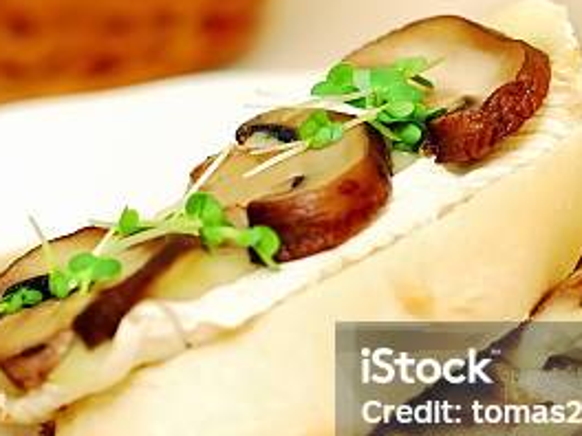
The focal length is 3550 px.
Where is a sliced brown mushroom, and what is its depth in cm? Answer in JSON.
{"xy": [468, 82], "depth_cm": 61.1}
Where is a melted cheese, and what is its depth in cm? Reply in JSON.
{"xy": [300, 276], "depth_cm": 58.4}
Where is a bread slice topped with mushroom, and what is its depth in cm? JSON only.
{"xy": [340, 243], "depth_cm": 58.7}
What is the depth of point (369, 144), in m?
0.597
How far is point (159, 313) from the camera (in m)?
0.580
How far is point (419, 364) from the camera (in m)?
0.593
